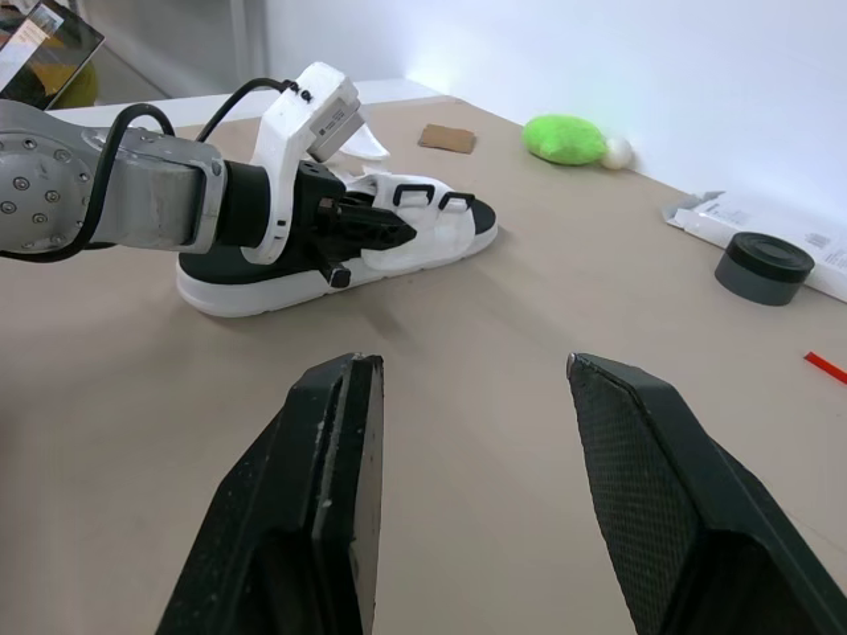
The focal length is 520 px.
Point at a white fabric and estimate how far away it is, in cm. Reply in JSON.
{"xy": [445, 230], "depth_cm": 40.8}
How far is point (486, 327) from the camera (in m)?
0.362
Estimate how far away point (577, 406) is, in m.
0.101
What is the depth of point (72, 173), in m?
0.241
